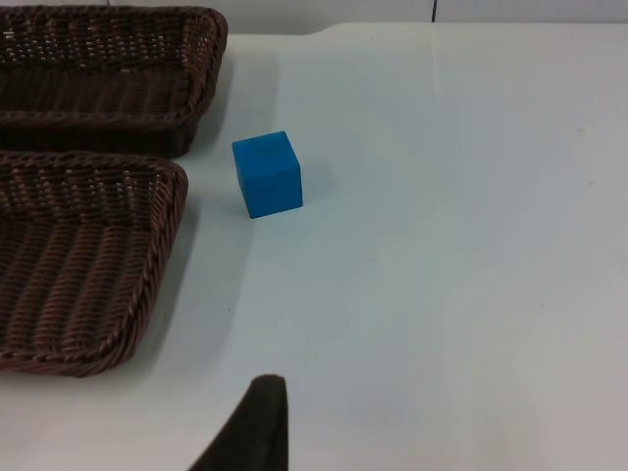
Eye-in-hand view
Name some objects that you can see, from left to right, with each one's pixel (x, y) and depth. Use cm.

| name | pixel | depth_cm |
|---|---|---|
| brown wicker basket | [86, 240] | 49.9 |
| brown wicker basket | [120, 79] | 63.6 |
| blue cube | [269, 175] | 49.1 |

